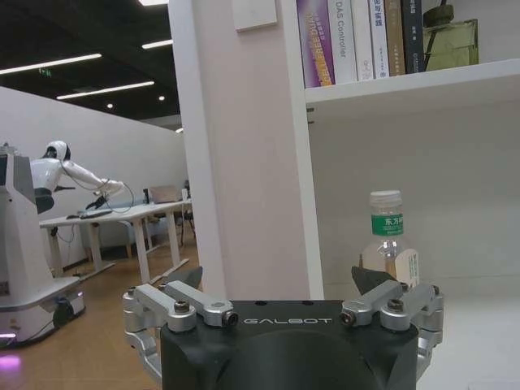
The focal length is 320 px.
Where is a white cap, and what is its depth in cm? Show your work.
Position in the image: (379, 198)
Opposite edges: (370, 198), (401, 198)
Size in pixels = 401 - 370 = 31 px
Physical size ≈ 4.0 cm
Distance from the camera = focal length × physical size / size in pixels = 320 × 4.0 / 31 = 41.3 cm
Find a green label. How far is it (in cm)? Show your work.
Position in the image: (385, 225)
Opposite edges: (372, 226), (402, 224)
Size in pixels = √((402 - 372)² + (226 - 224)²) = 30 px
Physical size ≈ 3.8 cm
Distance from the camera = focal length × physical size / size in pixels = 320 × 3.8 / 30 = 40.5 cm
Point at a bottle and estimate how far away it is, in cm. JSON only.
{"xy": [388, 253], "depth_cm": 41.4}
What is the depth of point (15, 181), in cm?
213.6
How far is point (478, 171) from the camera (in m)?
0.594
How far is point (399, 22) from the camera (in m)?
0.422
